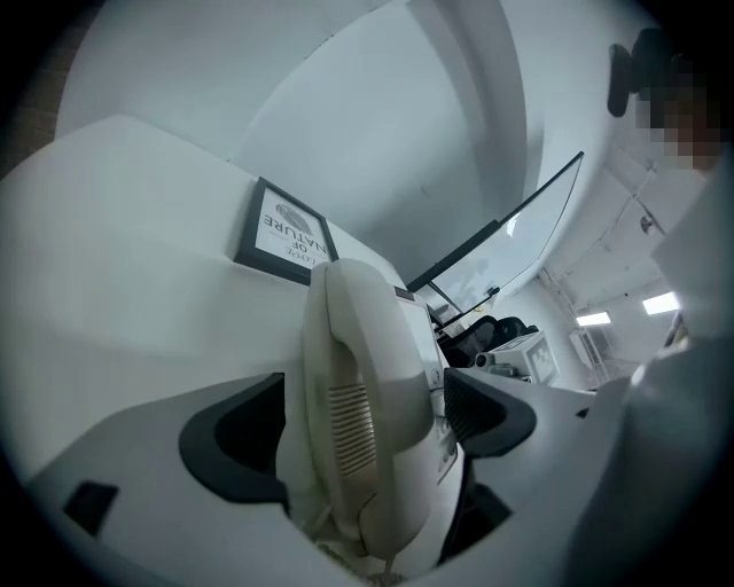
camera-to-spot at 489,229 distance: 488 mm.
the spot at 232,184 z-depth: 192 mm.
farther from camera (the spot at 289,146 vs the spot at 419,184): The spot at 419,184.
lens-to-spot at 268,259 distance: 156 mm.
